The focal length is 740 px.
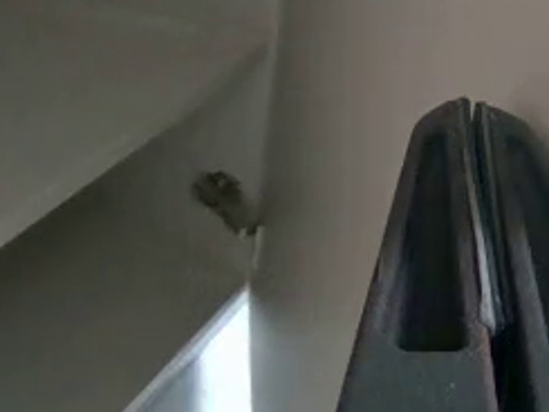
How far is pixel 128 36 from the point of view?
509 millimetres

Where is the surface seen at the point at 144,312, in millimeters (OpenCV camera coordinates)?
(-105, 90, 655)

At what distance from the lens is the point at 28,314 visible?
2.115 feet

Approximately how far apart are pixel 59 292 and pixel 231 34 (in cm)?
27.8

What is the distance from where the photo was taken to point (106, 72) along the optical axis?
47.7cm

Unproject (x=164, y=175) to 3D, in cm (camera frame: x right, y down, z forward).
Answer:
(-9.5, -2.8, 68.9)

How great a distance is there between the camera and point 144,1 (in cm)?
54.4

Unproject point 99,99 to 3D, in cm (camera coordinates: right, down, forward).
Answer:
(-10.1, -6.4, 45.8)

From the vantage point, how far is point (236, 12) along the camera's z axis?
0.54 meters

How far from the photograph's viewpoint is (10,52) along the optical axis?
47.8 cm

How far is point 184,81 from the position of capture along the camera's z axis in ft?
1.58

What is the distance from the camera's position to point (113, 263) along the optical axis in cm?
69.9

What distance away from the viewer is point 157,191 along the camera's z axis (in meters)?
0.71

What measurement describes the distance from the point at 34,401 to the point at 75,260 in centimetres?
14.3
